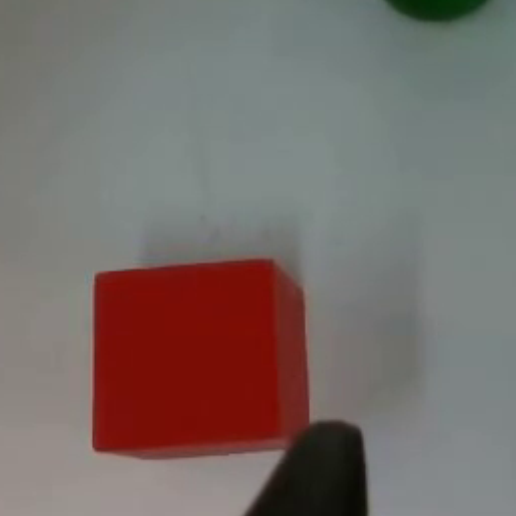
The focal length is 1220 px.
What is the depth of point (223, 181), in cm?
38.4
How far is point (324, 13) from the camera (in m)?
0.397
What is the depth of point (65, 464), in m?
0.363
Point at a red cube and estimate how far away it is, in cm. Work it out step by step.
Location: (201, 344)
Endpoints: (95, 363), (304, 354)
Apparent span = sqrt((304 - 95)^2 + (363 - 354)^2) = 209 px
True span ≈ 5.8 cm
Depth = focal length * true span / apparent span = 1220 * 5.8 / 209 = 33.9 cm
